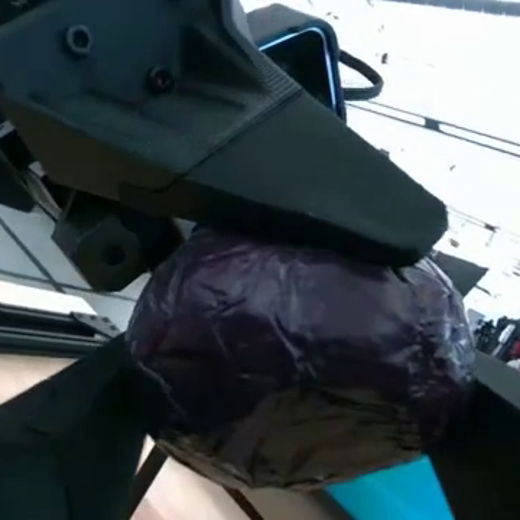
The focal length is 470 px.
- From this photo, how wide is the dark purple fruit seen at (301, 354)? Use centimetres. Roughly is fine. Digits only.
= 6
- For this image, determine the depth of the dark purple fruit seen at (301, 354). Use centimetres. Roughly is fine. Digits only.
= 7
